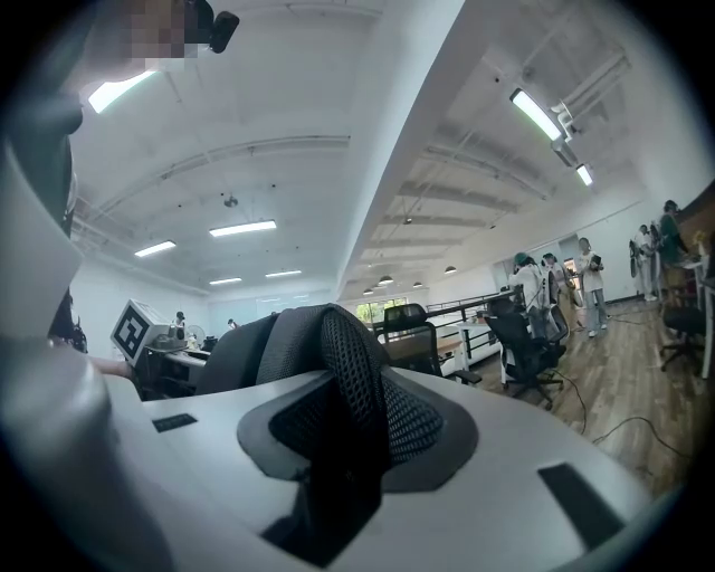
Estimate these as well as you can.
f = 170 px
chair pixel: (416, 335)
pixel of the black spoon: Not in this picture.
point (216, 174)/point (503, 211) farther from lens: Point (503, 211).
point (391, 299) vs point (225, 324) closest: Point (225, 324).
